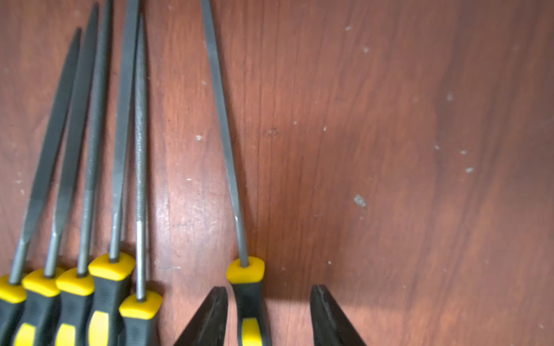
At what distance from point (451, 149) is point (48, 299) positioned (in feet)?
0.631

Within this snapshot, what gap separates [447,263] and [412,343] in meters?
0.046

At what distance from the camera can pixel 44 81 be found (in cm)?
8.7

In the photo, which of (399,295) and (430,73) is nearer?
(430,73)

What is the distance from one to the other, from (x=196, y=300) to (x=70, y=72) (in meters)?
0.110

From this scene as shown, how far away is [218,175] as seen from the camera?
9.5cm

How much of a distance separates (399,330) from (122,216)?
0.488ft

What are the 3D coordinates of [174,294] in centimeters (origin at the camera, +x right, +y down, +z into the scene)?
(-5.3, 5.8, 10.8)

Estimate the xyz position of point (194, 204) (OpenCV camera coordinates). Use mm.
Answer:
(-38, 13, 98)

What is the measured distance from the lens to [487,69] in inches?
3.43

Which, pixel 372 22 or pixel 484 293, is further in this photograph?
pixel 484 293

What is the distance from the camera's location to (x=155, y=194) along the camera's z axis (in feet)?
0.318

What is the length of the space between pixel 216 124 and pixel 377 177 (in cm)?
7.3

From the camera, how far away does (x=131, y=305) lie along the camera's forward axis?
9.9cm

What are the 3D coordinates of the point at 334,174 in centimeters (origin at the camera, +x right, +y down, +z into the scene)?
(2.5, 0.1, 9.5)

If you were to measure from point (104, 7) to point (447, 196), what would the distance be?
0.516 ft

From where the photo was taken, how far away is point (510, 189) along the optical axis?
9.7 centimetres

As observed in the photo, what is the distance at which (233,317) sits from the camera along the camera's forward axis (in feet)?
0.361

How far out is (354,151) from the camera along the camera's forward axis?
9.3 centimetres

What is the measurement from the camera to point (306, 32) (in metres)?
0.084
